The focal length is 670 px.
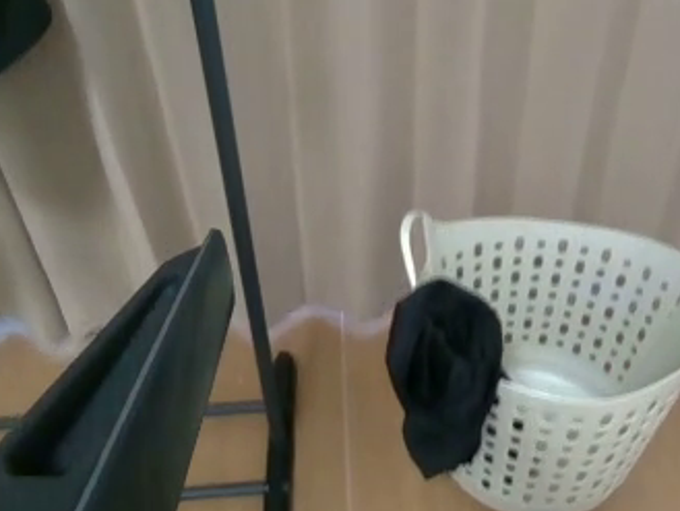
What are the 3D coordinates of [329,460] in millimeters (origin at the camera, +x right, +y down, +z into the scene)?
(-14, 340, 1100)

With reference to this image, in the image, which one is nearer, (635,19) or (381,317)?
(635,19)

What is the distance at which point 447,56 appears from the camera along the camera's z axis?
1028 mm

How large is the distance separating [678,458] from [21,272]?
116.2cm

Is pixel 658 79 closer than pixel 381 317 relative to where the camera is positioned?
Yes

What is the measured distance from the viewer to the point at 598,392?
1119mm

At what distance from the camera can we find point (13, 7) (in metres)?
0.782

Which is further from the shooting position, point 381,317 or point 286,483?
point 381,317

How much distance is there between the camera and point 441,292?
0.852 metres

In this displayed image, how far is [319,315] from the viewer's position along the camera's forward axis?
4.528 feet

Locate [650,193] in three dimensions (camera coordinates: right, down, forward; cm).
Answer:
(57.5, -11.6, 118.2)

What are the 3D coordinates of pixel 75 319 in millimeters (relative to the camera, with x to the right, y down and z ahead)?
(-478, 120, 1290)

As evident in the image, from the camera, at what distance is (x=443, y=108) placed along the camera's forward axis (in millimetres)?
1083

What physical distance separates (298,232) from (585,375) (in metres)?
0.586

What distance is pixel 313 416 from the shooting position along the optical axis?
117.8cm

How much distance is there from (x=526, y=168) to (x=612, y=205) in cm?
19.6

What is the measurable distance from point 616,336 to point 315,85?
0.641m

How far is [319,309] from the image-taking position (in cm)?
138.1

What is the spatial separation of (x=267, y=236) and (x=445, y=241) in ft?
1.184

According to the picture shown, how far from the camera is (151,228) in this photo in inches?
46.91

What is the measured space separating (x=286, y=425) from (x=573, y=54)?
0.765 m
